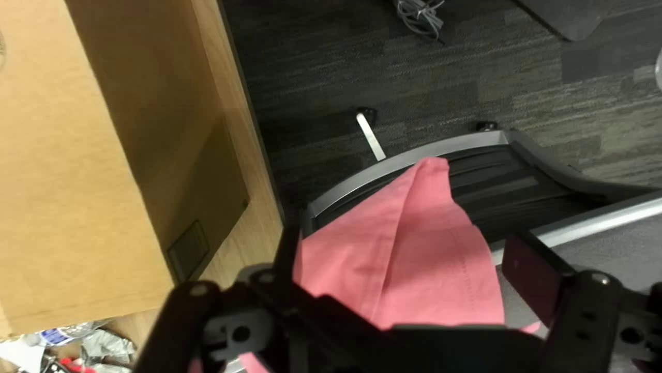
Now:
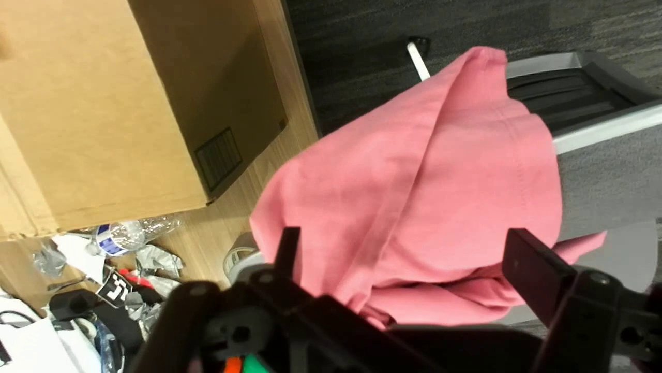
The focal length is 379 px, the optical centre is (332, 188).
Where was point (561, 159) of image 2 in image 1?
[499, 269]
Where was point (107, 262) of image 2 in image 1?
[47, 351]
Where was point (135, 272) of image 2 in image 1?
[79, 361]
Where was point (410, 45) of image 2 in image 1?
[359, 116]
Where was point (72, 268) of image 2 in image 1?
[4, 361]
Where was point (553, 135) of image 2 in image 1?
[491, 248]
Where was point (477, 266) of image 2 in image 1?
hidden
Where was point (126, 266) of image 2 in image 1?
[69, 354]
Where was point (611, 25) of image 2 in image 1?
[529, 100]
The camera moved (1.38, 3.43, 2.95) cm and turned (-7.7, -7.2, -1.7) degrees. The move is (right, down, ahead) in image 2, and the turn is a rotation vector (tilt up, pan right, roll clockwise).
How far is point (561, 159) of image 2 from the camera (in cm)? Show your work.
Match in image 1: (499, 269)
Lens distortion: small
Without the rotation = (499, 269) rotated by (7.7, 7.2, 1.7) degrees = (553, 226)
Shift in y = 226 - 159 = 67 px
Pixels from centre = 226 - 188 = 38 px
Depth = (focal length · move down - pixels from centre · move ahead) / shift = (379 · 3.43 - 38 · 2.95) / 67 = (1299.97 - 112.1) / 67 = 1187.87 / 67 = 17.7 cm
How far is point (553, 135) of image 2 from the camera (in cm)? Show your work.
Match in image 1: (491, 248)
Lens distortion: small
Without the rotation = (491, 248) rotated by (7.7, 7.2, 1.7) degrees = (547, 204)
Shift in y = 204 - 135 = 69 px
Pixels from centre = 204 - 188 = 16 px
Depth = (focal length · move down - pixels from centre · move ahead) / shift = (379 · 3.43 - 16 · 2.95) / 69 = (1299.97 - 47.2) / 69 = 1252.77 / 69 = 18.2 cm
